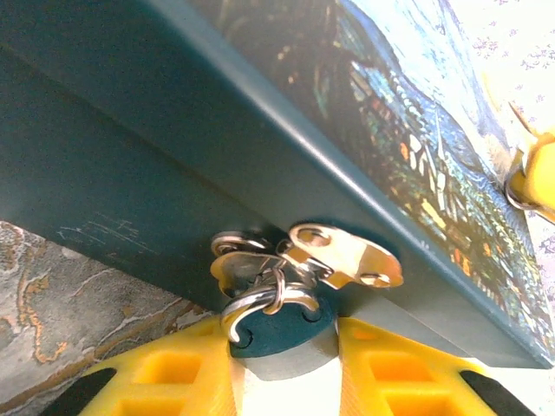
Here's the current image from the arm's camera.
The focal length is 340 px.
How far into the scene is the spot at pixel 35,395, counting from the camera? The spot at pixel 35,395 appears at a camera distance of 71 mm.
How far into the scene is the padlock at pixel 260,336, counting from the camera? The padlock at pixel 260,336 appears at a camera distance of 78 mm.
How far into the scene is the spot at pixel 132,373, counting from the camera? The spot at pixel 132,373 appears at a camera distance of 62 mm.
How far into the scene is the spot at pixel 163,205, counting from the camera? The spot at pixel 163,205 appears at a camera distance of 61 mm.
